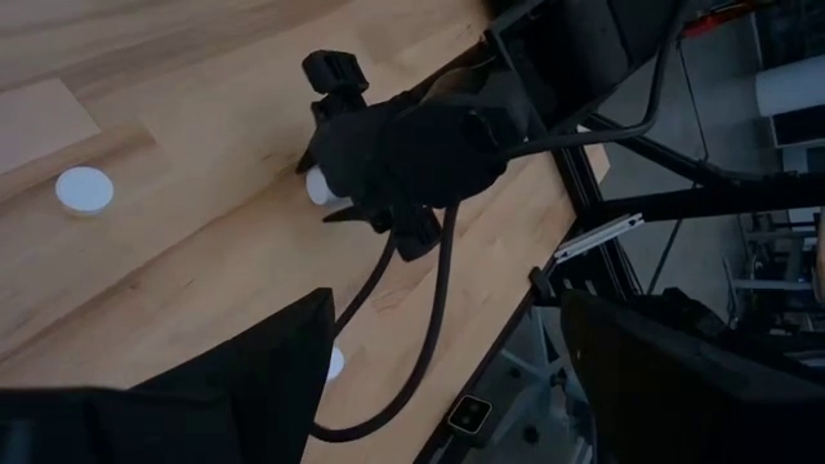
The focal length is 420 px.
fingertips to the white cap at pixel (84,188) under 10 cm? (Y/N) N
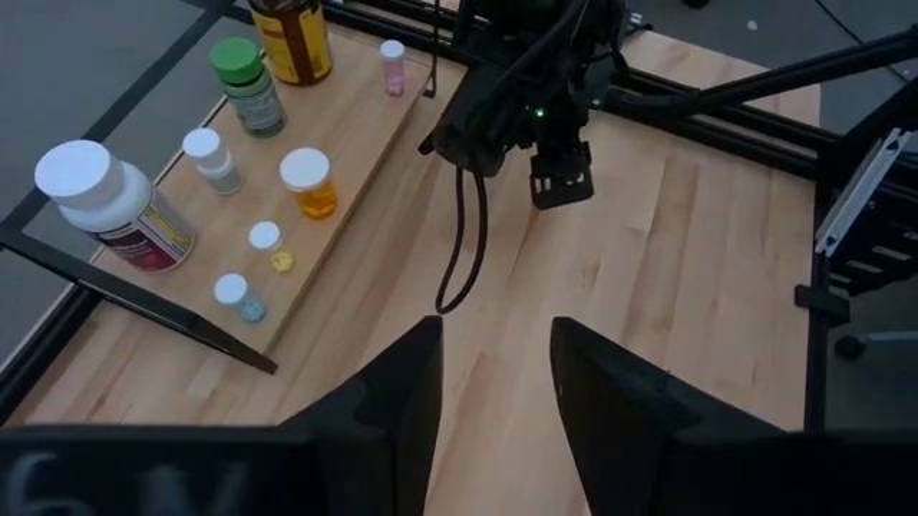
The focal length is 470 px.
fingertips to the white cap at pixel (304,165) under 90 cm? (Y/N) Y
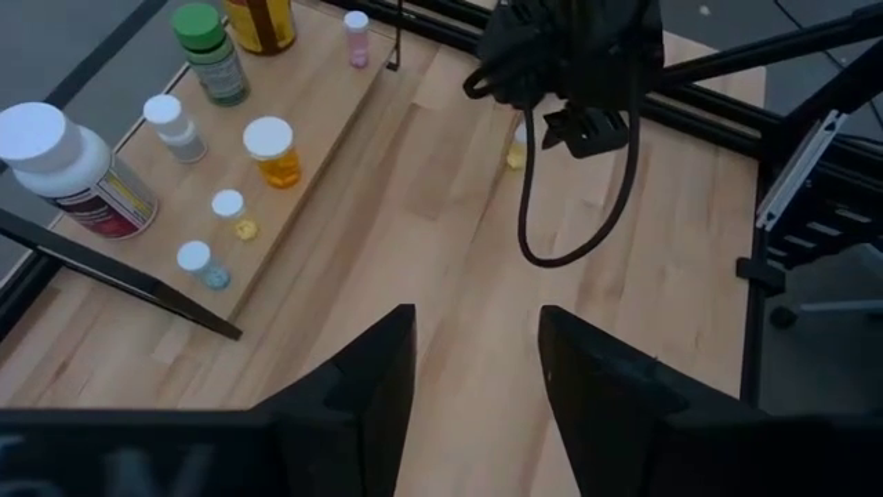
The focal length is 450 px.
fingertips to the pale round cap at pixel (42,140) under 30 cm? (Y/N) N
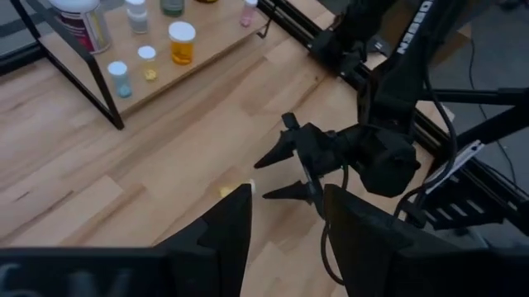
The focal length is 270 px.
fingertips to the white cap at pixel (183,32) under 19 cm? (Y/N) N
